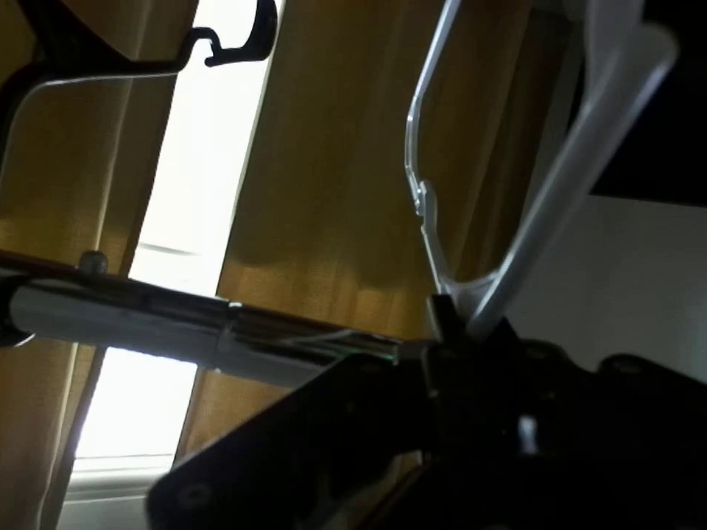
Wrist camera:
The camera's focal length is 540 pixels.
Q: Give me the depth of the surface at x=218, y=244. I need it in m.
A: 1.202 meters
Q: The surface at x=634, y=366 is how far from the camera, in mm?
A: 117 millimeters
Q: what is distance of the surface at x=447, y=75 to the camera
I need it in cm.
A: 142.4 centimeters
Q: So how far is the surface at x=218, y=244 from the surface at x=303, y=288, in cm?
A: 22.3 centimeters
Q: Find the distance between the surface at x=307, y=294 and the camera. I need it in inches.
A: 50.8 inches
